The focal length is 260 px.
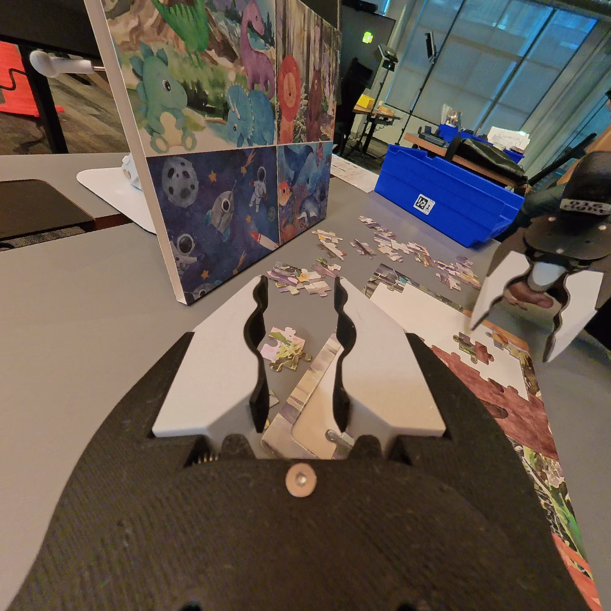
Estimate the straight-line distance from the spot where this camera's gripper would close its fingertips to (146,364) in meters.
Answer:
0.123

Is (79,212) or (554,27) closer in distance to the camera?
(79,212)

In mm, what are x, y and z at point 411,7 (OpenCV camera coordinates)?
(1921, -5374, 4627)

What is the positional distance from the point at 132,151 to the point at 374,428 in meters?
0.195

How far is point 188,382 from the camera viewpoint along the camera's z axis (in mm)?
75

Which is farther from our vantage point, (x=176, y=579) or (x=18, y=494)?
(x=18, y=494)

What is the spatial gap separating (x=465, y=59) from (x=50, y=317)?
7001 mm

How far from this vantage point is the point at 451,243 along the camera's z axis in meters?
0.537

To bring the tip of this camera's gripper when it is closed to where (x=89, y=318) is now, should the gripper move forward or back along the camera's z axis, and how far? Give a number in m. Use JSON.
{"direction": "forward", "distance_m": 0.033}

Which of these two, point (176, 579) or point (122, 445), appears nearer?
point (176, 579)

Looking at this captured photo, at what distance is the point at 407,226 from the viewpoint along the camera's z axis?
0.535m

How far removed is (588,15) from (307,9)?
6.735 metres

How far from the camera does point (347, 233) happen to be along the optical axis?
424mm

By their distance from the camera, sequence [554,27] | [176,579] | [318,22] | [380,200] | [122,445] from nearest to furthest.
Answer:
[176,579] < [122,445] < [318,22] < [380,200] < [554,27]

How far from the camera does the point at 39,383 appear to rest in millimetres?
148

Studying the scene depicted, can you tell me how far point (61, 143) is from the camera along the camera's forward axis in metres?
1.367

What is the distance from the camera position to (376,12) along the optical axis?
4420 millimetres

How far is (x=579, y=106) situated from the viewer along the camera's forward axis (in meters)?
4.262

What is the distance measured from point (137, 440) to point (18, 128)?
2.841 m

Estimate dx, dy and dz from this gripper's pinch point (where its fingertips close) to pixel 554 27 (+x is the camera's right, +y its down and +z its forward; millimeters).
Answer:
(3943, -4388, 3912)

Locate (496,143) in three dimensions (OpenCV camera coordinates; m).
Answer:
(1.551, -1.311, 2.077)

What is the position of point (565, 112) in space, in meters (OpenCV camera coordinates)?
(4.480, -3.329, 4.414)

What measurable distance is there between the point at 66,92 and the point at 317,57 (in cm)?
377.4

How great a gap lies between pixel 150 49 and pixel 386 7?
723.0cm

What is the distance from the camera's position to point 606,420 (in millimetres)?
274

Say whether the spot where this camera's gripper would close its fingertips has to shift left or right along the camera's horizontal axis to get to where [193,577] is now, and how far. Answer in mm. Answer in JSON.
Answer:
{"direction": "left", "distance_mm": 17}

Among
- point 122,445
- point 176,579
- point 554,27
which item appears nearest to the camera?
point 176,579
